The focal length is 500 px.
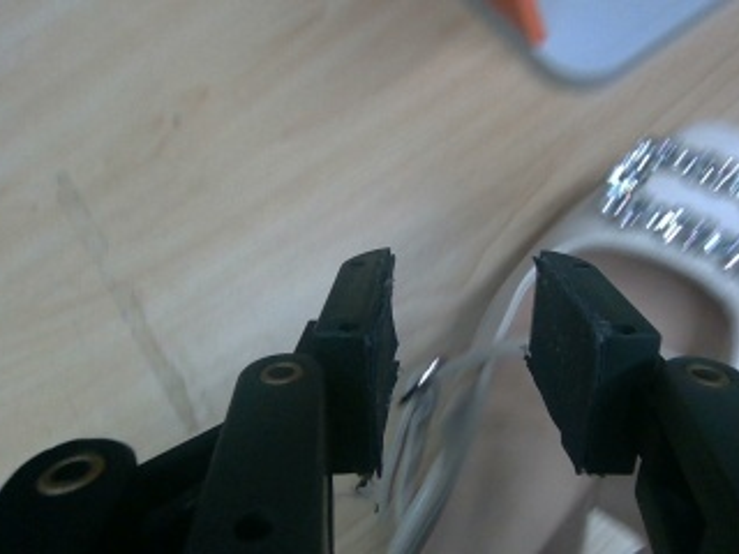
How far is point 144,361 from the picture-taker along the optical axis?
8.57 inches

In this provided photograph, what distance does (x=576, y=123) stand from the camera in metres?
0.207

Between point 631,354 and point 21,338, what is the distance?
25.2 cm

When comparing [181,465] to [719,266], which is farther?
[719,266]

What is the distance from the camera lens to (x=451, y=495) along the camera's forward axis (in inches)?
6.91

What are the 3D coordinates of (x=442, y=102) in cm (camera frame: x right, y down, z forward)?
(3.3, -7.9, 22.4)

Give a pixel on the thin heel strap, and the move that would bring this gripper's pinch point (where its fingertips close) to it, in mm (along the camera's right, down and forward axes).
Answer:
(488, 354), offset (23, 22, 73)

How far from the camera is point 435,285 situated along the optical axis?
19.9 cm

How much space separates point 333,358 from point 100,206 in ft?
0.695

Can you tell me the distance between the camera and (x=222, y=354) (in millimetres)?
211

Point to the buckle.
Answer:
(705, 208)

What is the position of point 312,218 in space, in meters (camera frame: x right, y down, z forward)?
(-0.024, -0.026, 0.220)

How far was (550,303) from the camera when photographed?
0.093 m

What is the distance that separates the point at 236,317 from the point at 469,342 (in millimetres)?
97

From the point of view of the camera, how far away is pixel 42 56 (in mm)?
287

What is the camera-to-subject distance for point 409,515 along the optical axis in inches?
6.89

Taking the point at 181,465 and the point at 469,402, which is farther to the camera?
the point at 469,402

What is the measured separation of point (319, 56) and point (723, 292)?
205mm

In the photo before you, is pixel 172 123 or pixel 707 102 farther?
pixel 172 123
